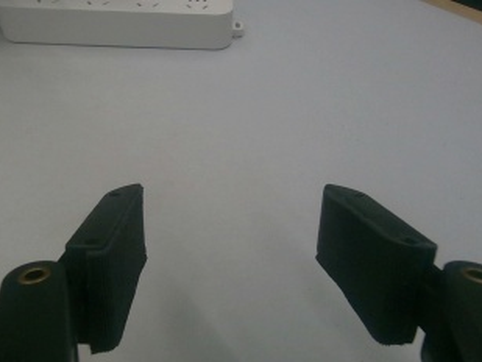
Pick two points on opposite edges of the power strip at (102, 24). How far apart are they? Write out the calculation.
Actual size ~ 20.9 cm
Edges: (2, 24), (242, 24)
Apparent size = 242 - 2 = 240 px
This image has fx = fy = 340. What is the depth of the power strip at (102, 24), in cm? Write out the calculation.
Depth = focal length * actual size / apparent size = 340 * 20.9 / 240 = 29.6 cm
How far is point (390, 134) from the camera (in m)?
0.230
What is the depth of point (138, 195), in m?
0.094
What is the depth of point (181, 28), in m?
0.283
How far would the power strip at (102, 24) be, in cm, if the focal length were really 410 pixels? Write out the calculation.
Depth = focal length * actual size / apparent size = 410 * 20.9 / 240 = 35.7 cm
